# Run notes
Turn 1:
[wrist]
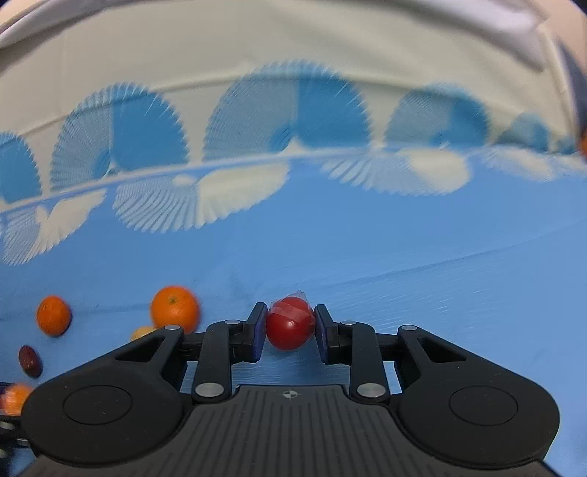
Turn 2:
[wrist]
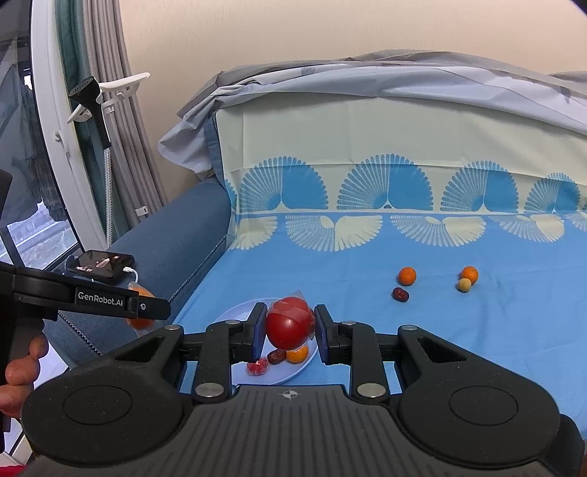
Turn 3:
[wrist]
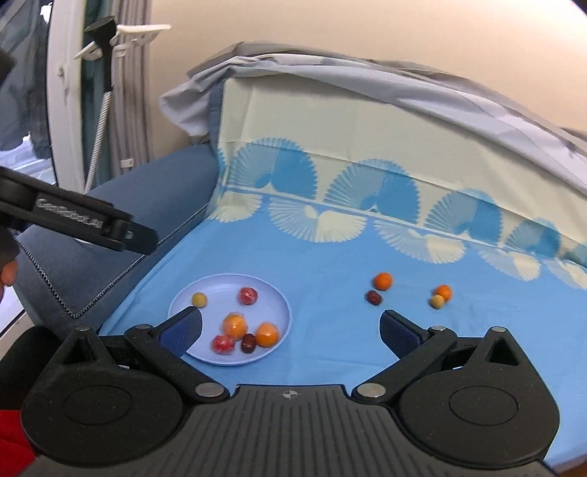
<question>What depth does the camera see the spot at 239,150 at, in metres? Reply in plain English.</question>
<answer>The depth is 0.750 meters.</answer>
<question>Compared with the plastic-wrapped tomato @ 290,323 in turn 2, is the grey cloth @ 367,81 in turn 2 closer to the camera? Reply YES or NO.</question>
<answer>NO</answer>
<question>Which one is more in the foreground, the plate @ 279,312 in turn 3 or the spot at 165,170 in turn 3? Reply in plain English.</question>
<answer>The plate @ 279,312 in turn 3, I think.</answer>
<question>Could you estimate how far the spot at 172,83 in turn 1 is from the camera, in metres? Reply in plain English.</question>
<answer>Approximately 0.337 meters.</answer>
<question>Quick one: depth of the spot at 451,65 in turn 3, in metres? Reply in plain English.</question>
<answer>Its depth is about 0.639 meters.</answer>
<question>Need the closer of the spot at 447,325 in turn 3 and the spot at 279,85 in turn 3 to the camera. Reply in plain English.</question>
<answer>The spot at 447,325 in turn 3 is closer to the camera.</answer>
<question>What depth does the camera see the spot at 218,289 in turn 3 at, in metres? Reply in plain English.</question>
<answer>That's 0.485 meters.</answer>
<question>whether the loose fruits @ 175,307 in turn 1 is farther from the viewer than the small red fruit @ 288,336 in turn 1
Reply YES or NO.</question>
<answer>YES</answer>
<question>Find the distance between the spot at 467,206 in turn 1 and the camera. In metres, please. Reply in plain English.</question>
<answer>It's roughly 0.271 meters from the lens.</answer>
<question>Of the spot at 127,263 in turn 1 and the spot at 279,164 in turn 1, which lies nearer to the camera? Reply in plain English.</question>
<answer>Closer: the spot at 127,263 in turn 1</answer>
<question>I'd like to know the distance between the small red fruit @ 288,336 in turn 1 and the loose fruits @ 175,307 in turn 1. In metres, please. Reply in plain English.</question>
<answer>~0.085 meters</answer>
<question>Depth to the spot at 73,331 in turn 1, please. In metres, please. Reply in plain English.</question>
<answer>The camera is 0.171 meters from the spot at 73,331 in turn 1.</answer>
